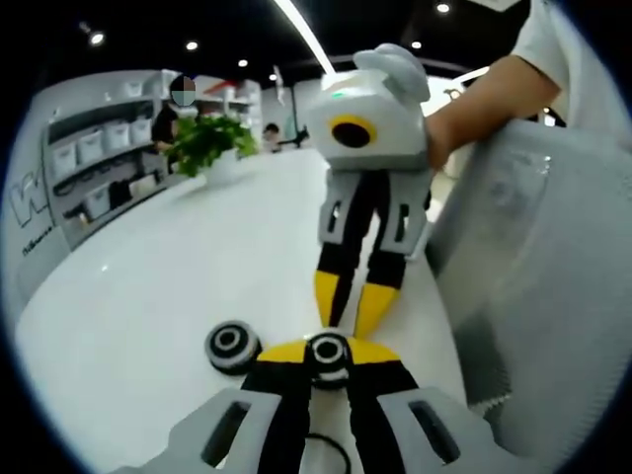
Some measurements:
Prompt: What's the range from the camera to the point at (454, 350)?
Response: The camera is 121 mm from the point at (454, 350).

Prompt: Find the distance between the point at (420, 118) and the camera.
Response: About 107 mm.

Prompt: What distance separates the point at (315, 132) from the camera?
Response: Maybe 118 mm.

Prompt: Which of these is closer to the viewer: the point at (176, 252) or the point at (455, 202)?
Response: Should be the point at (455, 202).

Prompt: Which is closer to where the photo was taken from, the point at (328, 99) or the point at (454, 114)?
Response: The point at (328, 99), I think.

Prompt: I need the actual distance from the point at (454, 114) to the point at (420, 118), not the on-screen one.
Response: 118 mm or so.

